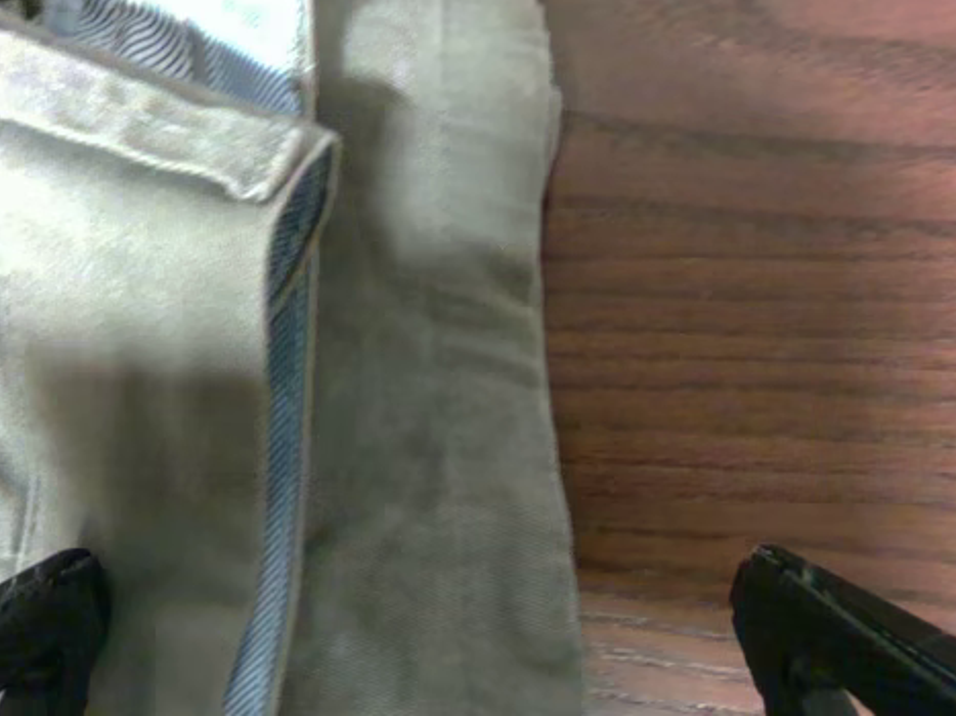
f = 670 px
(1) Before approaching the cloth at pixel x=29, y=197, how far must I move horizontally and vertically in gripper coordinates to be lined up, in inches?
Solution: The gripper should go 2.4 inches to the left and 1.9 inches up.
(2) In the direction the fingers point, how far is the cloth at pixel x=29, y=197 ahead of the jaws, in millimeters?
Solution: About 34 millimeters.
